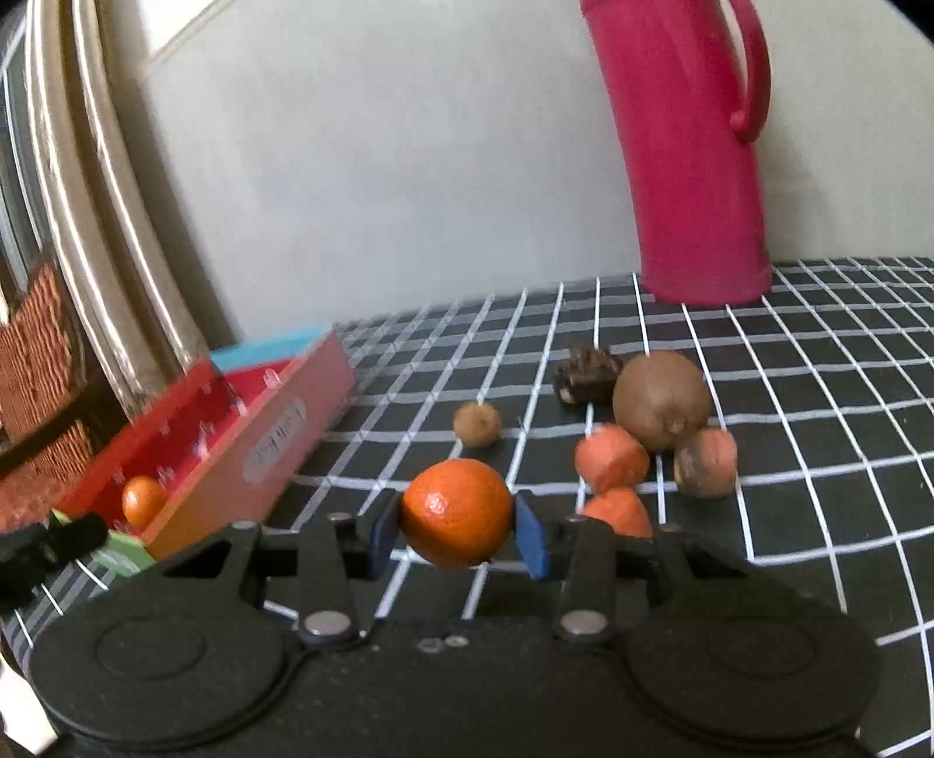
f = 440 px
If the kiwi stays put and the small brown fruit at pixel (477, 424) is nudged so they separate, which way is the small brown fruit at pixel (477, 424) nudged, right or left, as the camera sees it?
Left

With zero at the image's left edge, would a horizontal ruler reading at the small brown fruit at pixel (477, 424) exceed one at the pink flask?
No

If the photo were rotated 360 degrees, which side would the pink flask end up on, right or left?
Right

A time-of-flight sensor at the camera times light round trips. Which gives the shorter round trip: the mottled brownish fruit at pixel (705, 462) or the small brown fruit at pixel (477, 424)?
The mottled brownish fruit

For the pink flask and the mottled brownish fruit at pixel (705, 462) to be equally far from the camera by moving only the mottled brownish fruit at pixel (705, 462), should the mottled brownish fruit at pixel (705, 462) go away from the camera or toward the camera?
Away from the camera

